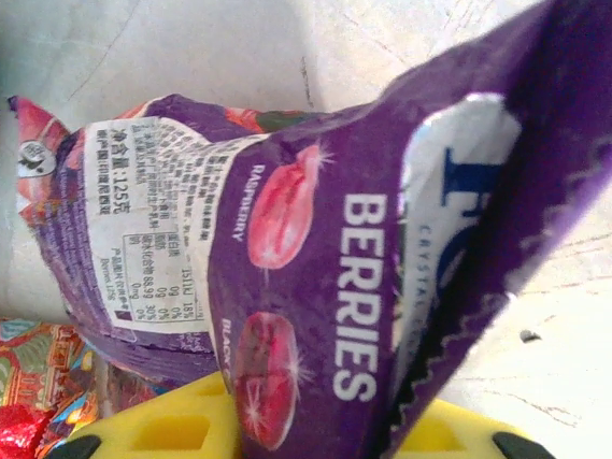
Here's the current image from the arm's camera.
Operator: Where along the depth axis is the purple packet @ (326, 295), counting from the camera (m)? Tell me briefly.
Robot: 0.051 meters, roughly.
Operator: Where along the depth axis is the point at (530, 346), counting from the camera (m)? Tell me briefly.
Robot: 0.107 meters, roughly.
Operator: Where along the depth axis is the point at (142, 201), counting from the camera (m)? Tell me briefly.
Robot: 0.087 meters, roughly.
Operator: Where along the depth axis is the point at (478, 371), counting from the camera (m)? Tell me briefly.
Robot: 0.115 meters, roughly.
